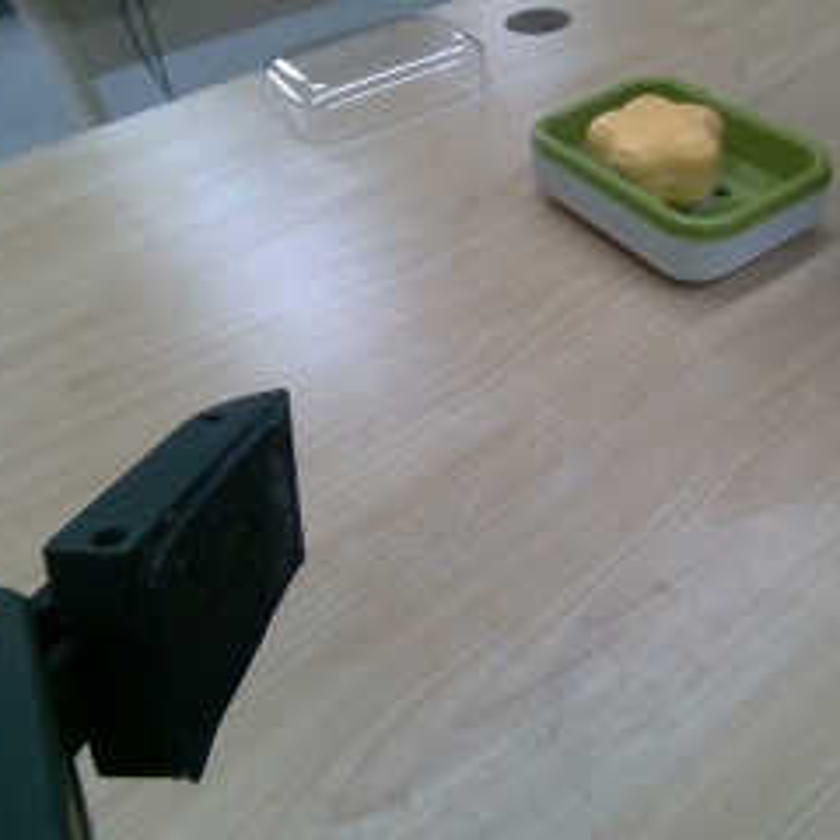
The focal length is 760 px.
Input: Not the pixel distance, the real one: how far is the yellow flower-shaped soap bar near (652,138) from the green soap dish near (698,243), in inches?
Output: Roughly 2.4 inches in a straight line.
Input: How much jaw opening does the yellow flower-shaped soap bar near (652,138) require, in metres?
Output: 0.065 metres, roughly.
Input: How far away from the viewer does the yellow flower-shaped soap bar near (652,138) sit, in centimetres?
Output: It's about 34.9 centimetres away.
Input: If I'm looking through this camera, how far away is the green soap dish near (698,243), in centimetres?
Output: 32.3 centimetres from the camera.
